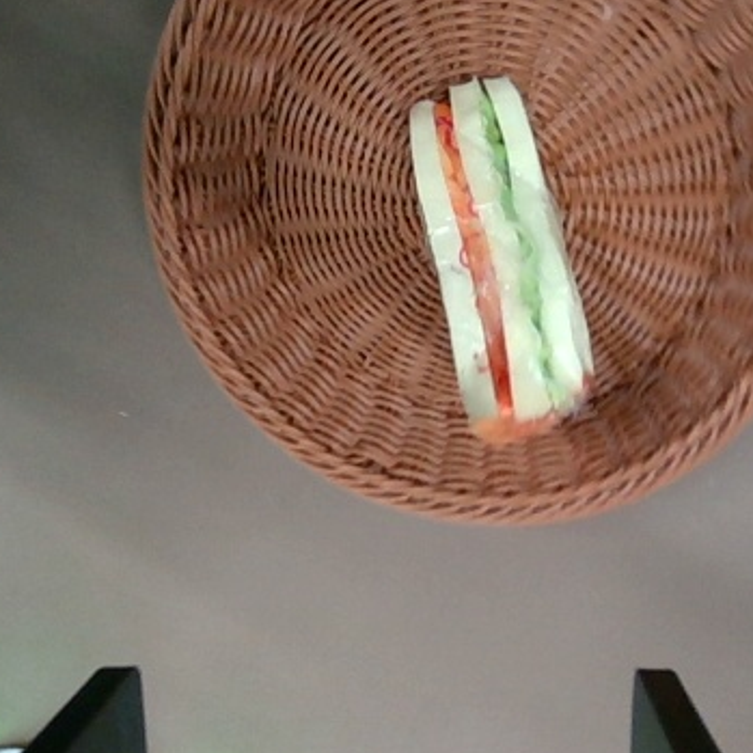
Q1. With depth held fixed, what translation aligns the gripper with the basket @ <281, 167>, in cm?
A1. left 6.9 cm, up 12.7 cm

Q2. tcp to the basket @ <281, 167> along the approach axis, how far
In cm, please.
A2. 25.3 cm

